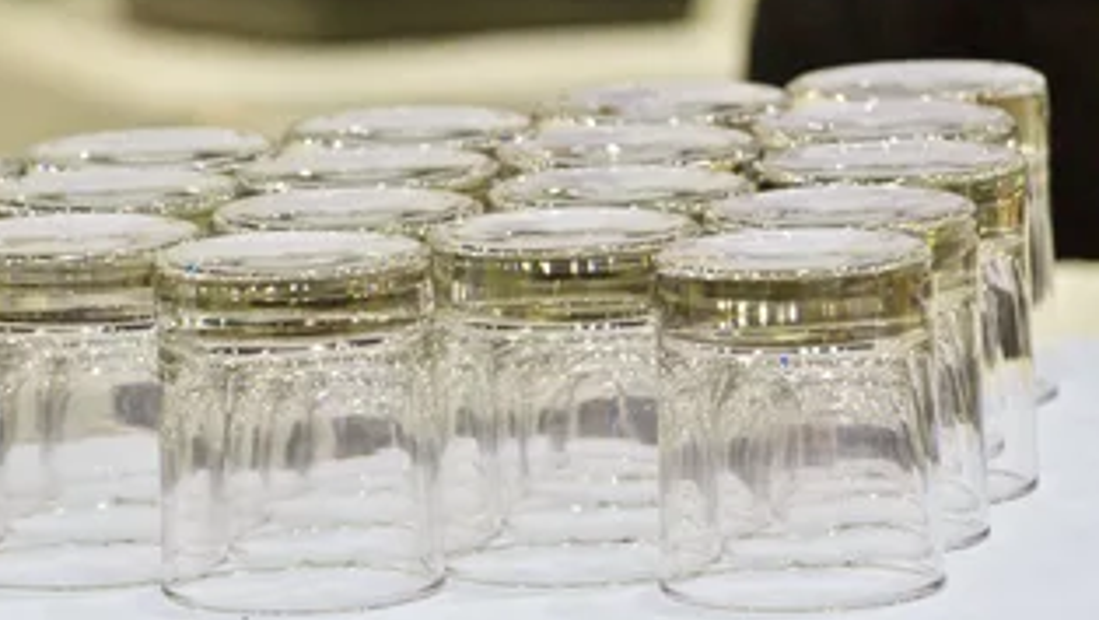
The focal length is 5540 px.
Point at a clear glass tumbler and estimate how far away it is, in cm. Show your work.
Position in the image: (796, 422)
Opposite edges: (792, 232), (803, 611)
Apparent size = √((803 − 792)² + (611 − 232)²) = 379 px
Real size ≈ 9.6 cm
Distance = focal length × real size ÷ apparent size = 5540 × 9.6 ÷ 379 = 140.3 cm
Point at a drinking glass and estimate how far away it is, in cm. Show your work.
Position in the image: (299, 422)
Opposite edges: (292, 232), (302, 611)
Apparent size = √((302 − 292)² + (611 − 232)²) = 379 px
Real size ≈ 9.8 cm
Distance = focal length × real size ÷ apparent size = 5540 × 9.8 ÷ 379 = 143.3 cm
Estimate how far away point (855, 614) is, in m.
1.380
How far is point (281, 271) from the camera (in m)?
1.416
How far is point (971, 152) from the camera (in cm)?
155.0
